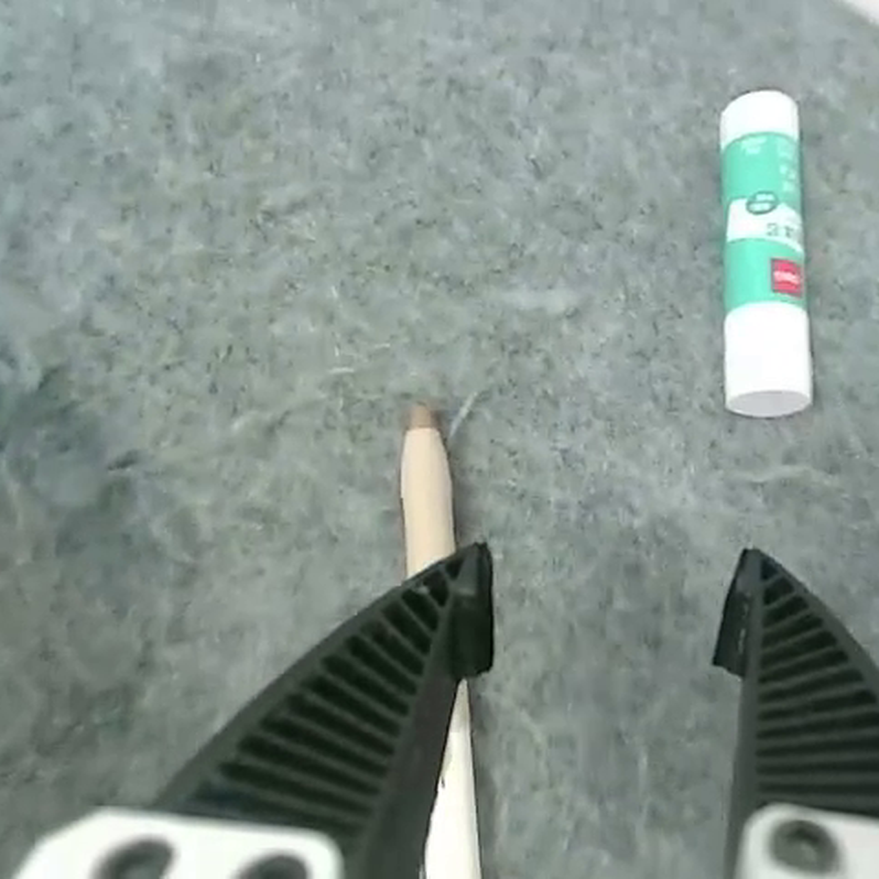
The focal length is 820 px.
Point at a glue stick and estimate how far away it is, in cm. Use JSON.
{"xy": [766, 259], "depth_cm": 20.2}
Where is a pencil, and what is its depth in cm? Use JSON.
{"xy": [431, 486], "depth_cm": 18.2}
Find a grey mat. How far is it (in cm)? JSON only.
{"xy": [182, 222], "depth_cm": 20.1}
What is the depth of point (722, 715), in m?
0.18
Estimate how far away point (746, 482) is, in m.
0.20
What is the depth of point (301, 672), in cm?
10.0
